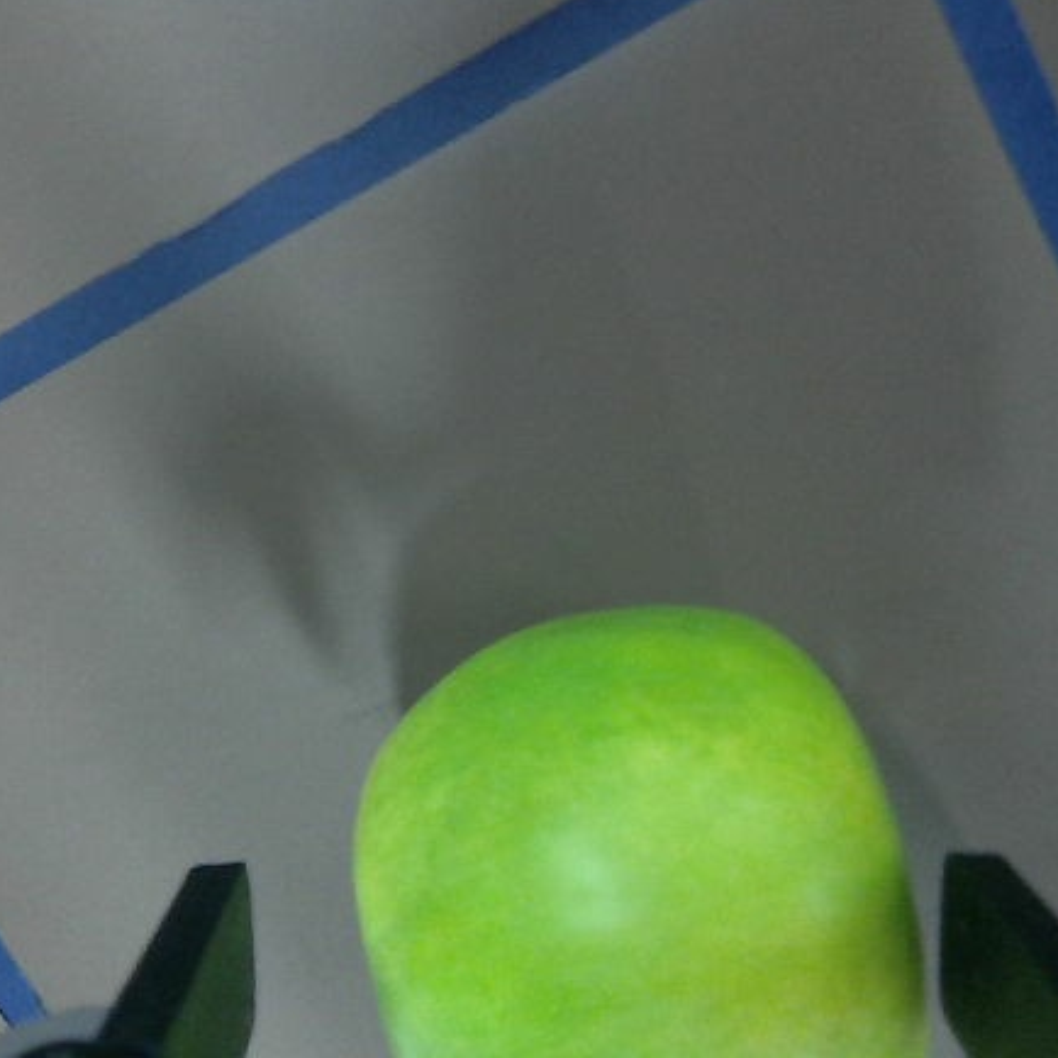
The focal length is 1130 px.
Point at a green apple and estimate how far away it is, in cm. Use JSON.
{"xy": [627, 839], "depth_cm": 14.8}
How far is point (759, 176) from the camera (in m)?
0.180
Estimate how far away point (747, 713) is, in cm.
15.7
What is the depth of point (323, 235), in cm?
18.7
